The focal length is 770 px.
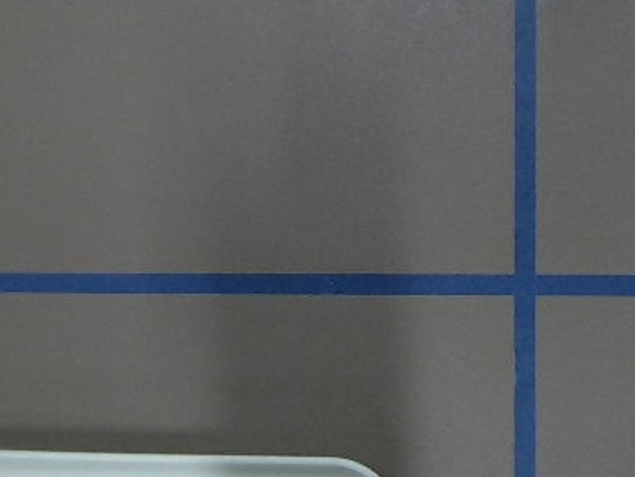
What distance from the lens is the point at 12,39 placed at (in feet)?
1.333

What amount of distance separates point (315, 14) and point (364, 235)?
0.367 ft

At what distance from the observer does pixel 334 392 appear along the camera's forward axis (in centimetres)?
37.3

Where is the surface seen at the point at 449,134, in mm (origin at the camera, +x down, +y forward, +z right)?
(-50, 366, 63)

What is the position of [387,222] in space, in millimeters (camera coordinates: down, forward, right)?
(-8, 370, 34)

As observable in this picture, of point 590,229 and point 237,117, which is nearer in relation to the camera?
point 590,229

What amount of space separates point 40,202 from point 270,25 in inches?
5.75

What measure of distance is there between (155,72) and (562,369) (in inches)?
9.70

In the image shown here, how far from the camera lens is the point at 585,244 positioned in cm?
35.3

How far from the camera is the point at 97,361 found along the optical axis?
0.394m

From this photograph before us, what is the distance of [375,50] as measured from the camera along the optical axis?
37.4 cm

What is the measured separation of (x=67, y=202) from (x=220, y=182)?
79 millimetres

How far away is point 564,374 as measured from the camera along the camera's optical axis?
353 millimetres

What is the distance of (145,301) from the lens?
1.280ft

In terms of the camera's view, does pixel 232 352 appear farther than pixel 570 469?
Yes

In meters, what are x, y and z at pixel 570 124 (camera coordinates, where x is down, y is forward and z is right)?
(-0.054, 0.356, 0.120)

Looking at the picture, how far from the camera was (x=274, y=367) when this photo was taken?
378 mm

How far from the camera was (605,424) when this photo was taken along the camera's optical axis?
35.0 centimetres

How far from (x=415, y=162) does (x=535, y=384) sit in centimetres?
12.0

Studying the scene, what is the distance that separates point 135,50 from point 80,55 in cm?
2.9
